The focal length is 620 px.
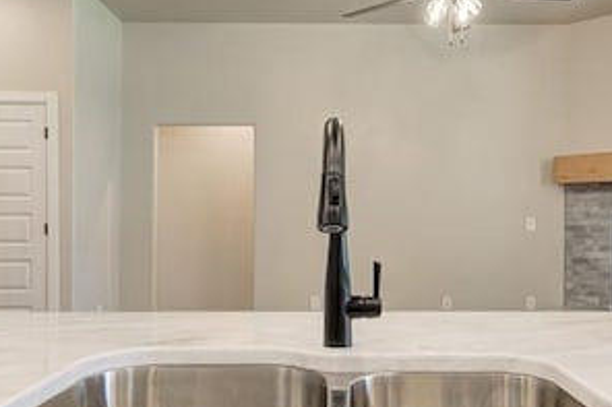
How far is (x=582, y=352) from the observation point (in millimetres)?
1067

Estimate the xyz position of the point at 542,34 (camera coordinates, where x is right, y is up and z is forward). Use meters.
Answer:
(2.15, 1.53, 5.54)

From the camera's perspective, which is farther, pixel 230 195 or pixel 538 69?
pixel 230 195

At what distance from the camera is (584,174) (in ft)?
17.0

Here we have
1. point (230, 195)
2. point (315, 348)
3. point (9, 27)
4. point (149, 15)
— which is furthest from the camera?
point (230, 195)

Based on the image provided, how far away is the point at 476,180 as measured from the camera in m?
5.59

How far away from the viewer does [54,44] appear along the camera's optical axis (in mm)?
4590

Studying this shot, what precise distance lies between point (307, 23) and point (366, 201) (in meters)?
1.70

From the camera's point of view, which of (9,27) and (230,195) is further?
(230,195)

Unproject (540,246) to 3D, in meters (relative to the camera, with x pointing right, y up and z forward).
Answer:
(2.14, -0.40, 5.50)

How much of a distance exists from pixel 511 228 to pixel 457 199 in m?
0.55

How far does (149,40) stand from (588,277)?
4.43 m

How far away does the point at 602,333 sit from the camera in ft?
4.02

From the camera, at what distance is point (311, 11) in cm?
531

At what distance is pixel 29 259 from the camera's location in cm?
459

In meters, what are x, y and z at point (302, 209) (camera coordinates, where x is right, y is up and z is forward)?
(-0.02, -0.06, 5.64)

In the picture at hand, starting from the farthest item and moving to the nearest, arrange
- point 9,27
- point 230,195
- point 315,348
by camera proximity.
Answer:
point 230,195
point 9,27
point 315,348

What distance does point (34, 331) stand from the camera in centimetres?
133

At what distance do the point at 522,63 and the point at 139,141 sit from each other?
3537 millimetres

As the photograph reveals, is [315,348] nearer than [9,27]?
Yes

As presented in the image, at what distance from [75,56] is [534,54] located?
3.86m

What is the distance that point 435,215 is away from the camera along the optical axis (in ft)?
18.4

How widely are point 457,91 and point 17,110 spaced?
3.62 m
